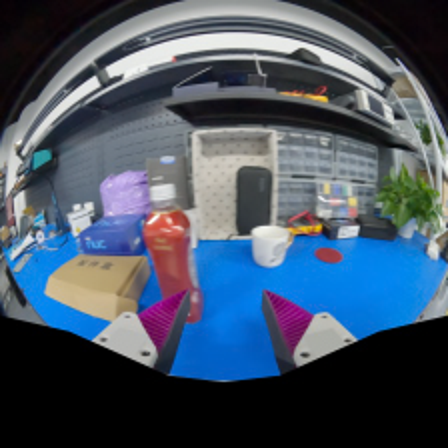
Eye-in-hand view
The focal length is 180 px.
(1) Suppose the picture is spun 180°: on which side of the red bottle at pixel column 171, row 251 does the white cup at pixel column 271, row 247 land, left or right?
Solution: left
(2) After a 90-degree clockwise rotation of the image, is the white cup at pixel column 271, row 247 positioned above or below the red bottle at pixel column 171, row 251?
Solution: below
